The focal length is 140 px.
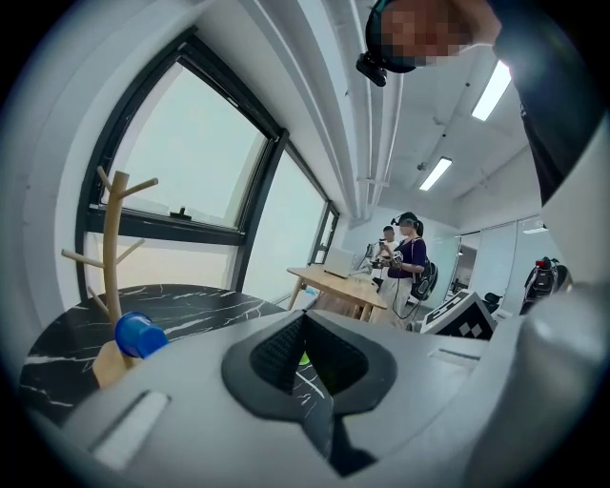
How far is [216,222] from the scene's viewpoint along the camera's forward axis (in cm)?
83.6

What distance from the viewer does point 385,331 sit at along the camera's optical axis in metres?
0.068

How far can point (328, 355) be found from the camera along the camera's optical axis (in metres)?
0.075

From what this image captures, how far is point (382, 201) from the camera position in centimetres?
382.5

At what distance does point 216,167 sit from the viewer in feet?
2.340

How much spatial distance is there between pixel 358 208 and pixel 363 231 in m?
0.851

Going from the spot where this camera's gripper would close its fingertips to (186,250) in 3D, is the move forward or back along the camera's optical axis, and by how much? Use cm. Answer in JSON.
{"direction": "forward", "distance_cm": 55.4}

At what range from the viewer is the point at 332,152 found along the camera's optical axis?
4.146 ft

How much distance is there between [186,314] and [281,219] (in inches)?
47.25

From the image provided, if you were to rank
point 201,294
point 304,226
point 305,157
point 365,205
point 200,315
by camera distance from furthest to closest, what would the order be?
point 365,205
point 304,226
point 305,157
point 201,294
point 200,315

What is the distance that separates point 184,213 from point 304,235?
161.0cm

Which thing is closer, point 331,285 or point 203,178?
point 203,178

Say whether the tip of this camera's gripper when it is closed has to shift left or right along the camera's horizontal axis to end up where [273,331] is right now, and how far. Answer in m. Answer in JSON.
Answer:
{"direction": "left", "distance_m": 0.026}

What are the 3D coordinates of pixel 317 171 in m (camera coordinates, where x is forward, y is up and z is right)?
(1.578, 0.798, 0.151)

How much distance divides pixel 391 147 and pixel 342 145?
0.469m

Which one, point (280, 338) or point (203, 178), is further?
point (203, 178)

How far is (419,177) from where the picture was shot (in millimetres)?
2981

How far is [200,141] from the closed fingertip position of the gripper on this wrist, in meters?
0.913

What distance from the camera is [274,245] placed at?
1441mm

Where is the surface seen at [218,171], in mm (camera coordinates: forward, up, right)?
(732, 406, -509)

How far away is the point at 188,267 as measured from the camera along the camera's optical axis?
0.695m

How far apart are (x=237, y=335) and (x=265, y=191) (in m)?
1.034

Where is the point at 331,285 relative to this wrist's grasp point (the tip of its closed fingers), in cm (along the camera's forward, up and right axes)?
(95.5, -29.8, 19.3)

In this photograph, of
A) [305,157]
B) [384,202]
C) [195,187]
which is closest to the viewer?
[195,187]

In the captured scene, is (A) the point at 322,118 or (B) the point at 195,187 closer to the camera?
(B) the point at 195,187

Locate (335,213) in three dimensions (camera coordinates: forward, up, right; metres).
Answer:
(3.197, 0.584, 0.682)

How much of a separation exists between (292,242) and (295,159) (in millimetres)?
962
